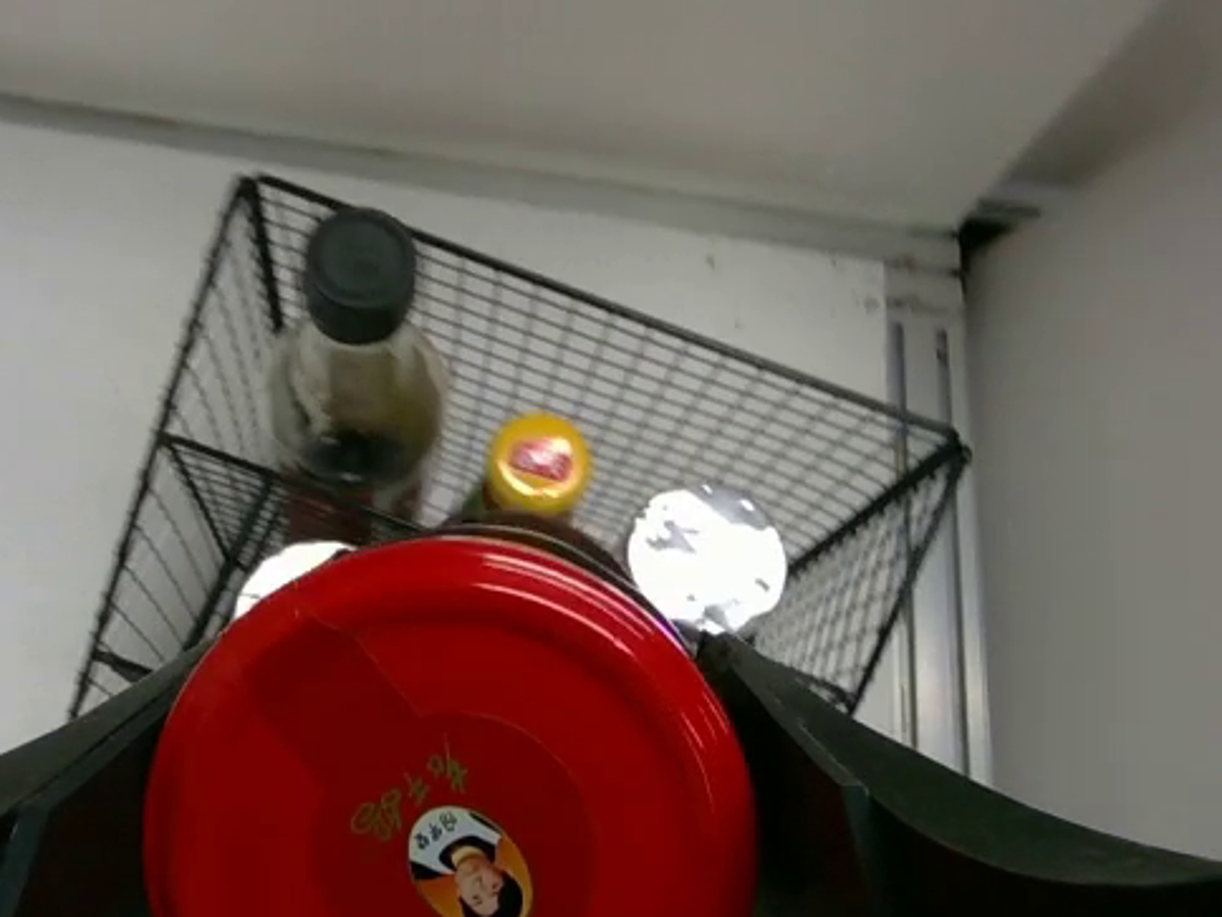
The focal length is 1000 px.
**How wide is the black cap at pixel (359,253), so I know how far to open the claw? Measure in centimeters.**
2.8 centimeters

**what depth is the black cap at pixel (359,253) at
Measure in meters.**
0.258 meters

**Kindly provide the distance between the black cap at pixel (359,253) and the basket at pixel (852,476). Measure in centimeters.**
40.3 centimeters

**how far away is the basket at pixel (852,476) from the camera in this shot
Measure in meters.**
0.580 meters

